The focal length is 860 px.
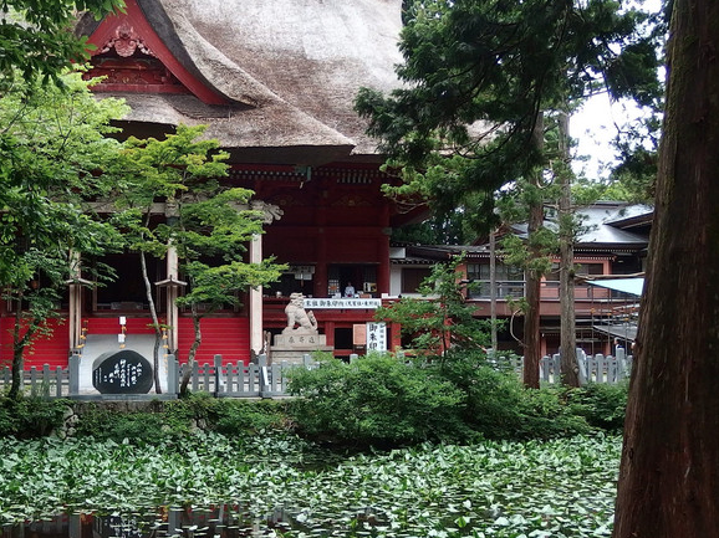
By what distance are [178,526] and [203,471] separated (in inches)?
111

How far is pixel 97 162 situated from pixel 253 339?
6663 millimetres

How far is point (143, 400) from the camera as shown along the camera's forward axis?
1351 centimetres

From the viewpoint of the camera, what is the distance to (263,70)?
2194 centimetres

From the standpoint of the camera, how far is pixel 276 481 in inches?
367

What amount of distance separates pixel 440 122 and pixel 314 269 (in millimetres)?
13649

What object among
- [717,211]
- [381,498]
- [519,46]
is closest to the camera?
[717,211]

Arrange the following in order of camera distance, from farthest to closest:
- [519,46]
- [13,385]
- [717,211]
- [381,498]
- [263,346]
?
1. [263,346]
2. [13,385]
3. [381,498]
4. [519,46]
5. [717,211]

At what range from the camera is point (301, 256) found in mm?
21069

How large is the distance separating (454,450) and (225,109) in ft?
32.8

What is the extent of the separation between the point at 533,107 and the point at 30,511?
5.62 m

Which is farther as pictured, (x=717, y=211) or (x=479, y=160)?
(x=479, y=160)

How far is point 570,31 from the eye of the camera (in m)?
6.80

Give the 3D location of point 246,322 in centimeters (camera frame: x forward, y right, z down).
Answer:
(1909, -255, 121)

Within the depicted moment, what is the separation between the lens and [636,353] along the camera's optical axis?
3374 millimetres

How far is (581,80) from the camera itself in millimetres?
7556

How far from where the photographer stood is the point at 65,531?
6747 mm

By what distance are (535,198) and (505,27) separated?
8.15 m

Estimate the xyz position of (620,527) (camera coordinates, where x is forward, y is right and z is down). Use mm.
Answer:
(3286, 962, 969)

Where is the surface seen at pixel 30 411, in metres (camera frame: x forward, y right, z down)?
(12.29, -4.95, 2.15)

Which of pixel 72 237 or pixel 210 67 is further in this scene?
pixel 210 67

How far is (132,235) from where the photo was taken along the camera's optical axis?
48.8 ft
